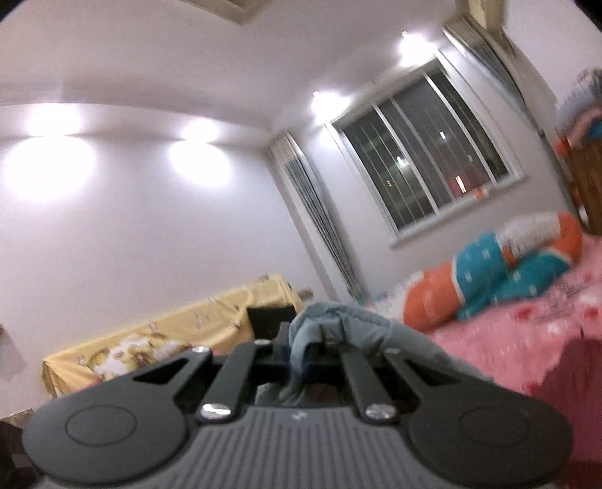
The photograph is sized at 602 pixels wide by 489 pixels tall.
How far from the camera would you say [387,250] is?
7.975ft

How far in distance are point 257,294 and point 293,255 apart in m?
0.727

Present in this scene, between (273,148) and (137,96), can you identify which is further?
(273,148)

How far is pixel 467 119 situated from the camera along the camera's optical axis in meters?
1.851

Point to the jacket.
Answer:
(339, 324)

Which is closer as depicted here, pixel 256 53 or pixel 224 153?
pixel 256 53

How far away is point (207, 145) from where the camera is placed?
2158mm

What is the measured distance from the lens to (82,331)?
1.021 m

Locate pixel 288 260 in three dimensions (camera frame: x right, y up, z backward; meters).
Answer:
(-0.119, 0.022, -2.442)

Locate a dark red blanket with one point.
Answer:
(572, 384)

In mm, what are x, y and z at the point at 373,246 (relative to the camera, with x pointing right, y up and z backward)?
(650, 156, -2492)

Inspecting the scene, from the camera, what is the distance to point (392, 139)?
7.533ft

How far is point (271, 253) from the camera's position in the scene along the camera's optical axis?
2.310 metres

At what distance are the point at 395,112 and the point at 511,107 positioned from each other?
3.566ft

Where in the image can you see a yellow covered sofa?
(172, 335)

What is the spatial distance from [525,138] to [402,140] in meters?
1.127

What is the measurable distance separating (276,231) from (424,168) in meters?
1.440

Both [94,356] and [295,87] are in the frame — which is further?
[295,87]

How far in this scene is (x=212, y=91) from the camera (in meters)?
1.722

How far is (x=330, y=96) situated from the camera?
2.246 metres
